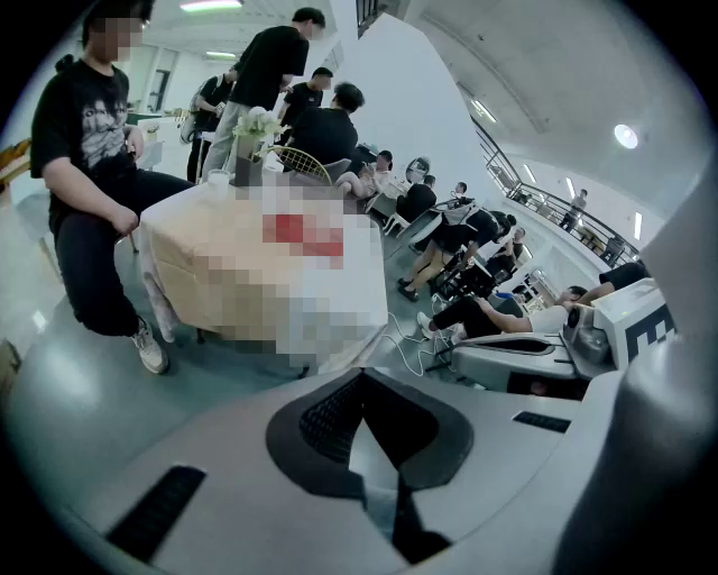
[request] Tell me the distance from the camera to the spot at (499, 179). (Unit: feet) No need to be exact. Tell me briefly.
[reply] Close to 11 ft.
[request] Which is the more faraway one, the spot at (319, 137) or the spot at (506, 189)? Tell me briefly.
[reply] Farther: the spot at (506, 189)
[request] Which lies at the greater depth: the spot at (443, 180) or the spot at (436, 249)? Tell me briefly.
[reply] the spot at (443, 180)
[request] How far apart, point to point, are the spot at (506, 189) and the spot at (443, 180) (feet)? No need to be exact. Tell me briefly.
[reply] Approximately 9 ft.
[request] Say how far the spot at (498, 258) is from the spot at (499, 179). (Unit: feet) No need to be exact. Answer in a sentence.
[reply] The distance is about 10 ft.
